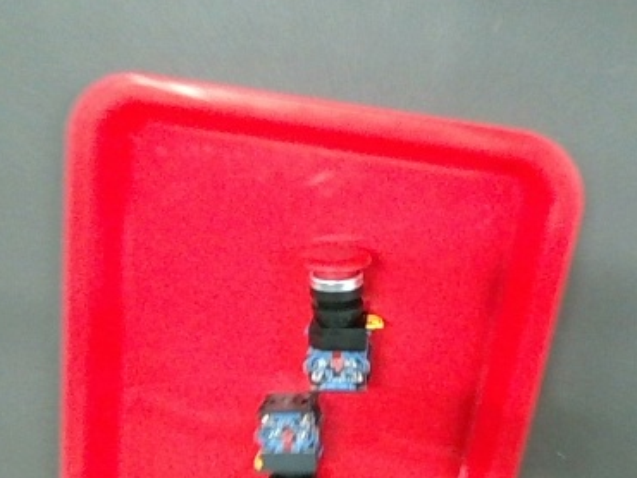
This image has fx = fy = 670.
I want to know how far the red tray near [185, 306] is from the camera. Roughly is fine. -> 39 centimetres.
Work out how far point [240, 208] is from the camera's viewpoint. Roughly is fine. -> 37 centimetres.
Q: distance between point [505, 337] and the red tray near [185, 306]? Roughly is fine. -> 18 centimetres.
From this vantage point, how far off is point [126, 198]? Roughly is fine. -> 37 centimetres.
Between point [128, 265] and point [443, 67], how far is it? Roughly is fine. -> 20 centimetres.
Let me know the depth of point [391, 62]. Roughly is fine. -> 35 centimetres.
